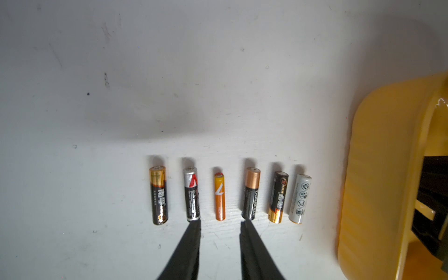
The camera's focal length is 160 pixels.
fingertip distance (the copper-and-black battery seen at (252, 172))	68 mm
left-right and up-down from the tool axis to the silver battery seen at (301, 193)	82 mm right, 34 mm down
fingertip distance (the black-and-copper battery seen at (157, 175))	73 mm
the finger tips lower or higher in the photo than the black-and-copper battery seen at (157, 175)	lower
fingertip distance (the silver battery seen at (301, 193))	106 mm
